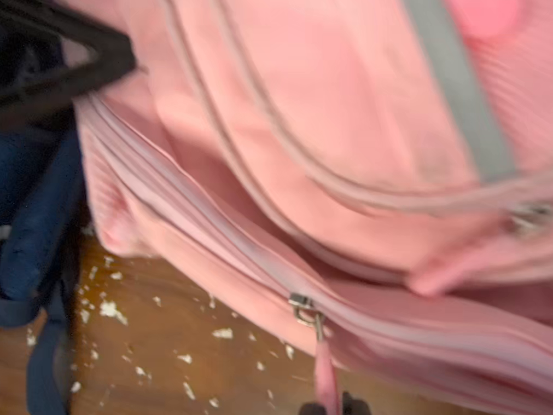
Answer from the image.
> What is the depth value of the metal slider at [303, 307] (inches)? Number only.
4.3
> camera to the white crumbs at [112, 310] distance pls
I need it in inches. Number only.
9.6
> From the camera, how far is the spot at [395, 10] (inches)? Number only.
3.4
> Distance to the spot at [154, 388] exceeds distance to the spot at [379, 61] by how much (inches)? Number only.
5.1
> What margin of depth does the spot at [29, 195] have over the spot at [466, 11] (inches)? Number only.
6.1
> How far off is the spot at [339, 16] from whoever took this picture (inches)? Number only.
3.8
> I need to know: is the spot at [320, 407] over 2.2 inches from the camera?
yes
